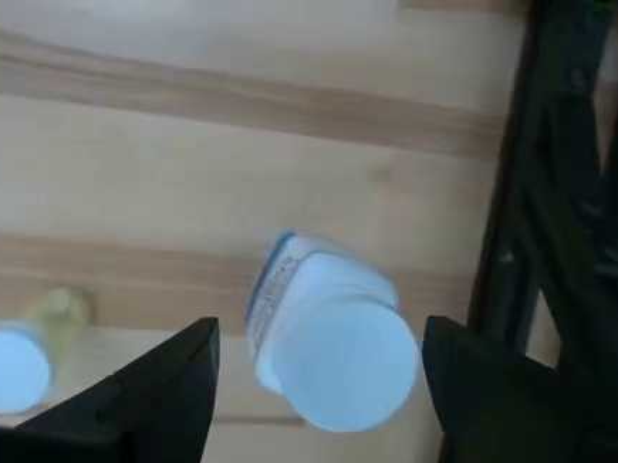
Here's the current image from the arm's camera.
Relative to the end effector, the bottle seen at <9, 360> falls on the left.
In the pointing direction, the distance still to close between the jaws and the bottle seen at <9, 360> is 3.2 centimeters.
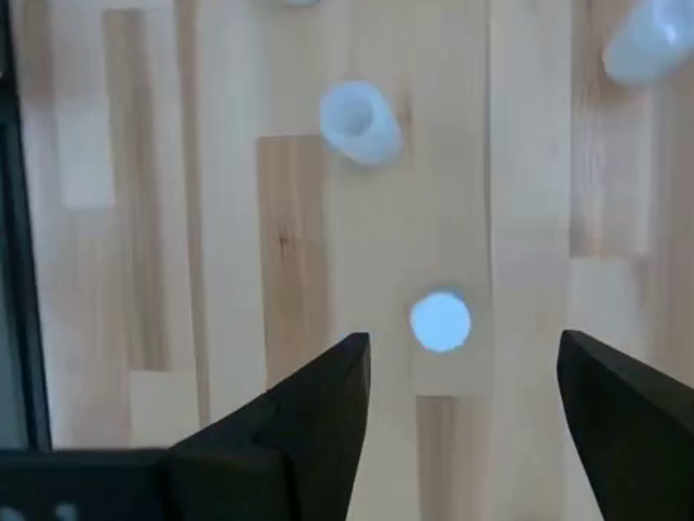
Relative to the end effector, the small bottle seen at <358, 119> falls on the left.
In the pointing direction, the distance still to close between the jaws and the small bottle seen at <358, 119> is 13.1 centimeters.
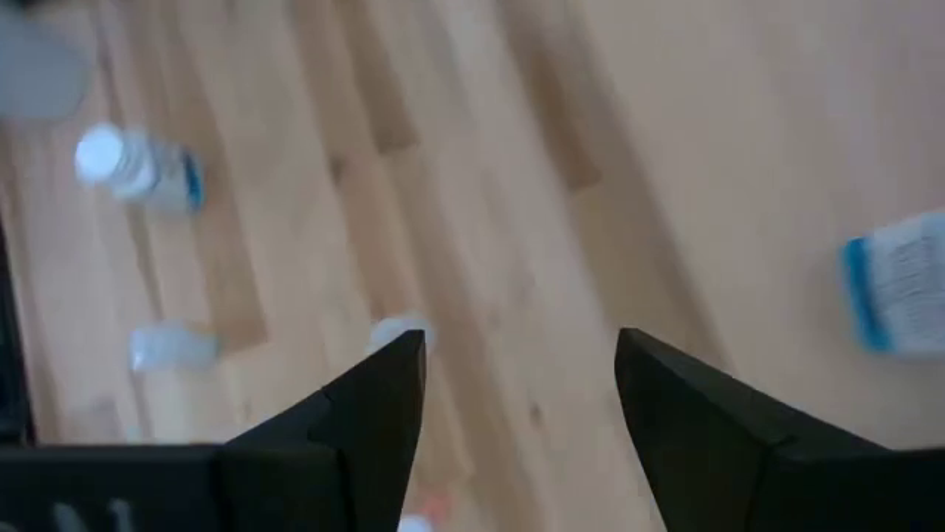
Relative to the end effector, the bottle seen at <126, 161> falls on the left.
In the pointing direction, the distance still to close between the jaws and the bottle seen at <126, 161> is 25.3 centimeters.
